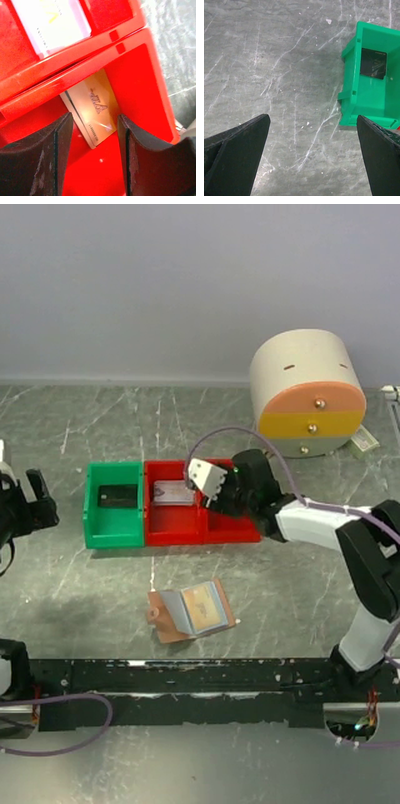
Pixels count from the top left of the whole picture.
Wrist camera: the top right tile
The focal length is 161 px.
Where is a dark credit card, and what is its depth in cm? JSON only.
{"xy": [373, 63], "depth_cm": 34.7}
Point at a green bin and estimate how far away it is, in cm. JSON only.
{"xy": [364, 110], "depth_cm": 34.2}
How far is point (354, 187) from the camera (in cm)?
32.6
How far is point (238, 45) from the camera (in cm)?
30.5
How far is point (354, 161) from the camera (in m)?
0.330
